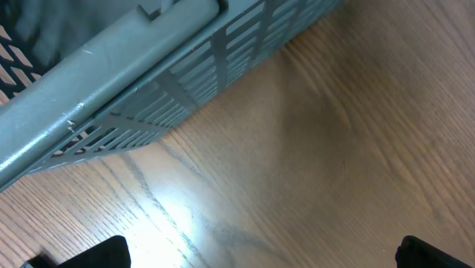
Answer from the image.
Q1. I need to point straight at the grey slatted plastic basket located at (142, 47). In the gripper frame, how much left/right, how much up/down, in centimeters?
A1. left by 3 centimeters, up by 6 centimeters

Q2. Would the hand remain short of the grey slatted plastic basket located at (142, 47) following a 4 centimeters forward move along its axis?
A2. no

